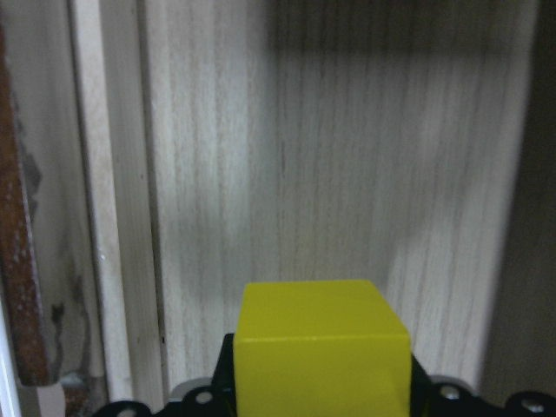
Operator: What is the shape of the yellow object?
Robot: The yellow object is shaped like a block with flat faces.
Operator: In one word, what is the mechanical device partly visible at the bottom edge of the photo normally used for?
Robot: Gripping
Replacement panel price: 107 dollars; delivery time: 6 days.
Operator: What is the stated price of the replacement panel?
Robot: 107 dollars
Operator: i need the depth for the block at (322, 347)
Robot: Around 4.3 inches.
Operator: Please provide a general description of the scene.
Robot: A yellow block-like object appears at the bottom of the view, with dark gripper parts on either side of it. Behind it is a pale surface with a wood-grain pattern, and a light strip and a worn reddish-brown edge are visible on the left. The right side of the scene is in shadow.
